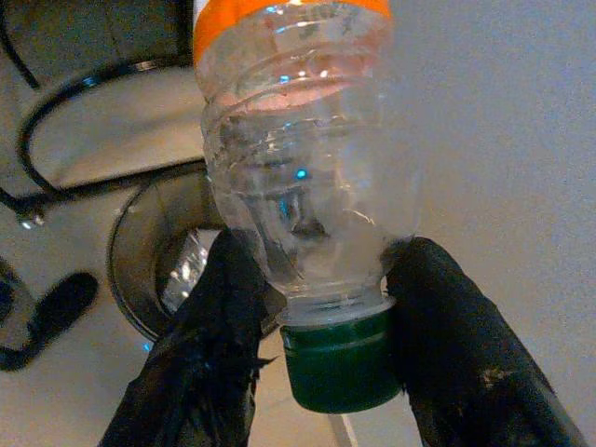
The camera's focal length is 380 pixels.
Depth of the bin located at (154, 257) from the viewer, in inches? About 23.8 inches
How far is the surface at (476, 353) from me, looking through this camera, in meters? About 0.061 meters
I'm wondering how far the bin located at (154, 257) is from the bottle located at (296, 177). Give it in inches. About 22.8 inches
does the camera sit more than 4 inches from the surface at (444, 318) No
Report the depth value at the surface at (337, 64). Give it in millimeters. About 81 millimeters
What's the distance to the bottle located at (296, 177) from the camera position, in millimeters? About 79 millimeters
